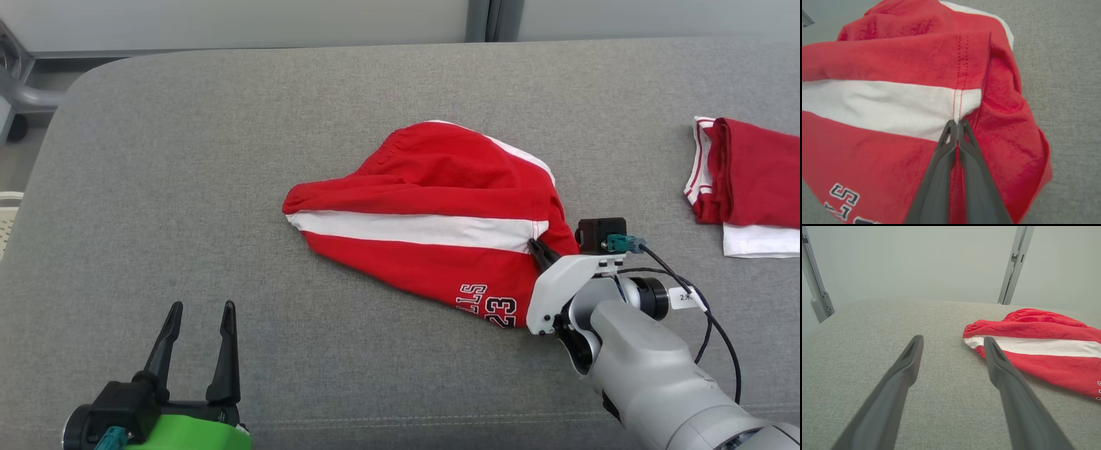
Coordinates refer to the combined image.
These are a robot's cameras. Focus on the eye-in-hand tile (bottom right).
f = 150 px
depth to the garment at x=1045, y=350: 26.1 centimeters
the spot at x=1100, y=253 range from camera: 70.5 centimeters
est. distance the garment at x=1045, y=350 to the spot at x=994, y=282: 62.6 centimeters
the spot at x=921, y=330 distance from lens: 32.4 centimeters
the spot at x=1033, y=300 to the spot at x=912, y=356 depth separation: 76.7 centimeters
